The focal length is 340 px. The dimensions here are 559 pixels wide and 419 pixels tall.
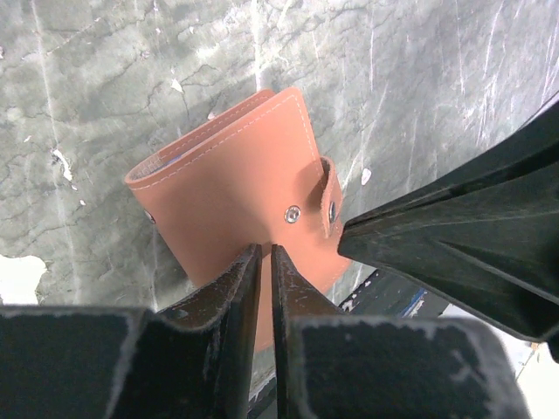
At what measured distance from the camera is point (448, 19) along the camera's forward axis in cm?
22.0

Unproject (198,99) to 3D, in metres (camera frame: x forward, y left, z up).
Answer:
(0.134, 0.031, 0.044)

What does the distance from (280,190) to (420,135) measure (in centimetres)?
13.8

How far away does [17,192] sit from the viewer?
106 mm

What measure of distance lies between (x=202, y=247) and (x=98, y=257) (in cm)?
3.8

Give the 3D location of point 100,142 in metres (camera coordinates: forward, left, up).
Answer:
(0.117, 0.061, 0.024)

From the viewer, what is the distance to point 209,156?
4.82 inches

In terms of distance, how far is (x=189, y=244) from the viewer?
13.0cm

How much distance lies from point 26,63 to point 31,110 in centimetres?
1.3

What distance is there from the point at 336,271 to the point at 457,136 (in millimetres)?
164

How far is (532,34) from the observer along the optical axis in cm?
30.3

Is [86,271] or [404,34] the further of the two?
[404,34]

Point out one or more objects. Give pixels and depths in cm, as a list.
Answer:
- cover (228, 174): 12.9 cm

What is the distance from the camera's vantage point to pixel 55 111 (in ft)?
0.35

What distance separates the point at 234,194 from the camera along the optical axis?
13.4 cm

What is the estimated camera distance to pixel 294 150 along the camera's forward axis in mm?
144

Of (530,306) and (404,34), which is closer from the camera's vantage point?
(530,306)

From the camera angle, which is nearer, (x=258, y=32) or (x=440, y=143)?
(x=258, y=32)
